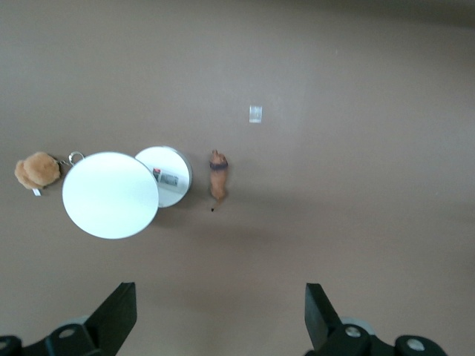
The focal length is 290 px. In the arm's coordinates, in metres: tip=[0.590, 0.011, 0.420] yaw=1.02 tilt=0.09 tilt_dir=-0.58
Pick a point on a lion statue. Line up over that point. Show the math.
Lion statue: pixel (218, 175)
Spot straight below the gripper: (235, 174)
Offset right in the picture ≈ -0.029 m
Offset up in the picture ≈ 0.008 m
Picture right, in the arm's axes = (cos(yaw), sin(yaw)) = (cos(1.02), sin(1.02)) = (0.523, 0.852)
Picture up, in the arm's axes = (-sin(yaw), cos(yaw)) = (-0.852, 0.523)
Move = offset right × picture right + offset up × picture up = -0.029 × (0.523, 0.852) + 0.008 × (-0.852, 0.523) = (-0.022, -0.021) m
New position = tip + move = (0.590, 0.011) + (-0.022, -0.021) = (0.568, -0.010) m
Length of the move = √((-0.022)² + (-0.021)²) = 0.030 m
Lined up already (within 0.02 m)? 0.030 ≥ 0.02, so no
